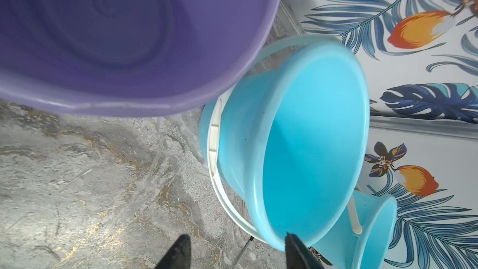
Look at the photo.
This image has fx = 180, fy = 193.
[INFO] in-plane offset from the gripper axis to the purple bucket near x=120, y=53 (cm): left by 14.6 and up by 8.3
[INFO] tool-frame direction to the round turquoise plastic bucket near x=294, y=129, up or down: down
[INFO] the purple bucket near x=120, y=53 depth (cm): 21.9
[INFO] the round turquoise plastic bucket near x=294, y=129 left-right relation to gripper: right
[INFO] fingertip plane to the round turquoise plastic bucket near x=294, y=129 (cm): 23.5
